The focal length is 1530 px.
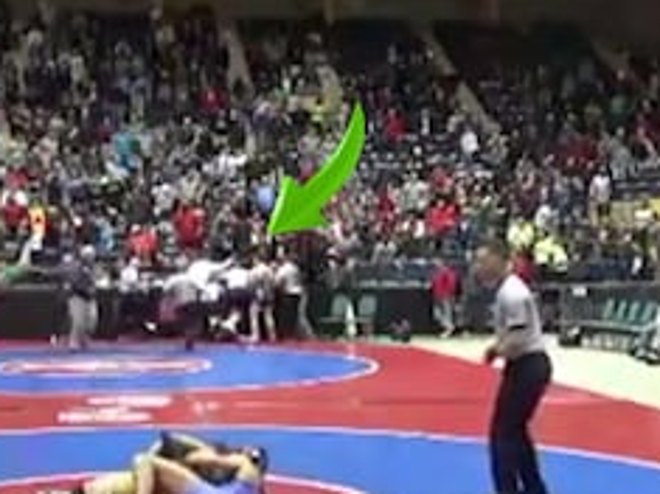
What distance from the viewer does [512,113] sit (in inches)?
1367

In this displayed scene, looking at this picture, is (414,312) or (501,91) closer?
(414,312)

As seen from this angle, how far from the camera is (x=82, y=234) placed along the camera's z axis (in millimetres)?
24848

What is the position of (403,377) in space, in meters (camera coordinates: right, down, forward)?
(0.81, 1.46, 17.08)

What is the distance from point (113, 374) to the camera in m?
17.1

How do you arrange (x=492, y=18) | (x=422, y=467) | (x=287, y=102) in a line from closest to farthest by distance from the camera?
(x=422, y=467) → (x=287, y=102) → (x=492, y=18)

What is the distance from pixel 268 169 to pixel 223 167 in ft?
2.83

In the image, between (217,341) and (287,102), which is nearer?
(217,341)

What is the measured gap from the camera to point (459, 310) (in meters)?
24.8

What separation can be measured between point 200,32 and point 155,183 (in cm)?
884

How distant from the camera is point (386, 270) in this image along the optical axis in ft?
82.8

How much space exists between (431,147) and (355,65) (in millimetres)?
4864

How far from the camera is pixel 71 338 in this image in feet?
70.9

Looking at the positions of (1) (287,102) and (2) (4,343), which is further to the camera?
(1) (287,102)

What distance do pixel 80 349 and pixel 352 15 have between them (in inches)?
763

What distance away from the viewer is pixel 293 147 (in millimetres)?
29825

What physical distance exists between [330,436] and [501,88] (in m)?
25.0

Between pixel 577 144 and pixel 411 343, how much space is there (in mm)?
11342

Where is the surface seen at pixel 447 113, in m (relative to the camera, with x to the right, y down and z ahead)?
(2.61, -2.96, 34.02)

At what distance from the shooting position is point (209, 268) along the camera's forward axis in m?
23.0

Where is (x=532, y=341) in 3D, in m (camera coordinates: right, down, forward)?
(1.16, 0.54, 8.82)

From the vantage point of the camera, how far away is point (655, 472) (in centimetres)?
1007

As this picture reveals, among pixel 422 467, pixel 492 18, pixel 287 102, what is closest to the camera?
pixel 422 467
